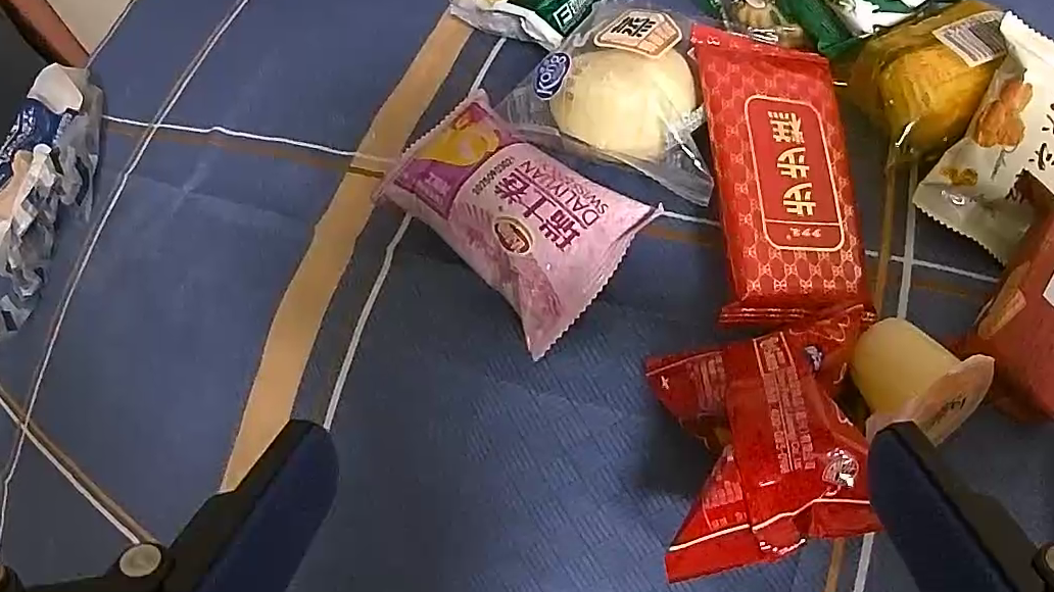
<question>Of right or left, which half of the picture lacks the crinkled red snack packet at pixel 773,105?</question>
<answer>Left</answer>
<question>If I poke the crinkled red snack packet at pixel 773,105 on its right side, will it slide toward the centre of the photo?</question>
<answer>Yes</answer>
